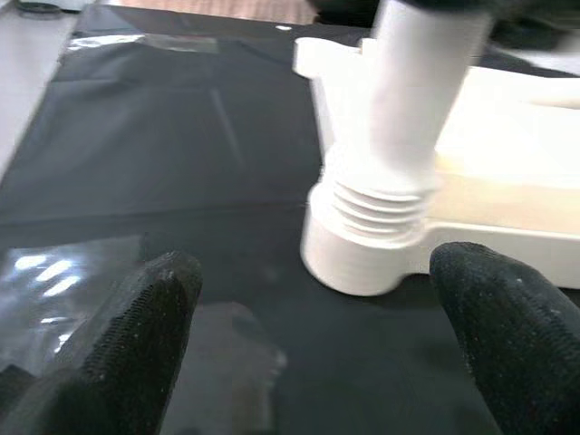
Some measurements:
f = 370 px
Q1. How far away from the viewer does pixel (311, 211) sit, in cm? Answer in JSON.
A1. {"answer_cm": 18.0}

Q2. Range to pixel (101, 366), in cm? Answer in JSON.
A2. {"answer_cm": 5.9}

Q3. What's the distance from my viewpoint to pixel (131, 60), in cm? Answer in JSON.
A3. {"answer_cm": 42.5}

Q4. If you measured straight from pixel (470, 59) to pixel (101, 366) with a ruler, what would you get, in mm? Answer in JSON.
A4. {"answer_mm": 143}

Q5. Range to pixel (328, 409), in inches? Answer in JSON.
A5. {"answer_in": 5.7}

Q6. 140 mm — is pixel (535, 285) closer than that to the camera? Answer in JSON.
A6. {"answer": true}

